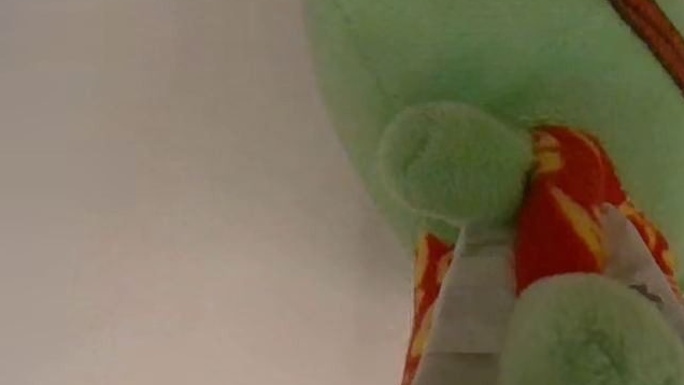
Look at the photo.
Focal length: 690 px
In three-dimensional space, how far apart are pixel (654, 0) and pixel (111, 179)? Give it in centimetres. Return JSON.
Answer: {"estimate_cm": 16.3}
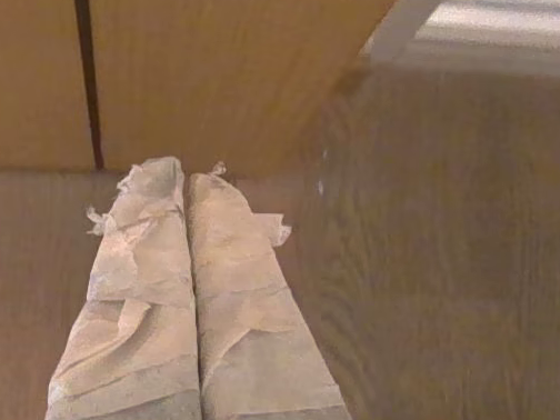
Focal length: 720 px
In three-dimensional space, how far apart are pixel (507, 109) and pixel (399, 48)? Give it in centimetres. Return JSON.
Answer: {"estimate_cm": 12.8}
